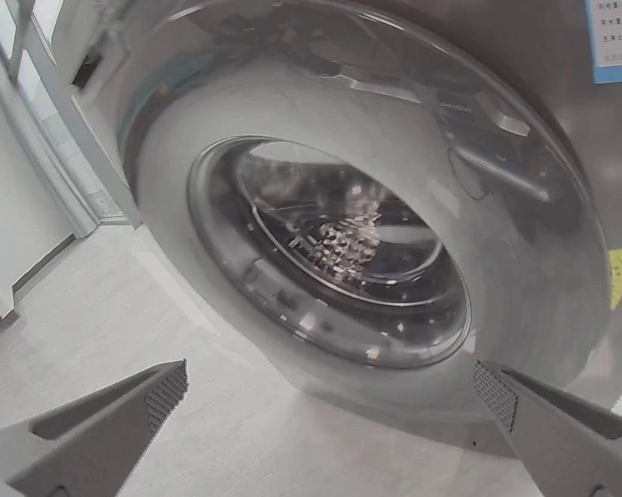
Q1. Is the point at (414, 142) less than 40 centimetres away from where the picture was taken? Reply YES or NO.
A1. YES

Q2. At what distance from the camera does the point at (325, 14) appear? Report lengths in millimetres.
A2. 129 millimetres.

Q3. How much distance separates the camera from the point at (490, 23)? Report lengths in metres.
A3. Estimated at 0.096 metres.

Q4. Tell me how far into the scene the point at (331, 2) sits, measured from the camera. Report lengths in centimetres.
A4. Around 12.2 centimetres.

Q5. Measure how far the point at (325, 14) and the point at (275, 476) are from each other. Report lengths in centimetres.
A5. I get 76.2 centimetres.

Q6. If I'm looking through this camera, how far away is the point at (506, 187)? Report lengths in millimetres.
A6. Depth: 148 millimetres.

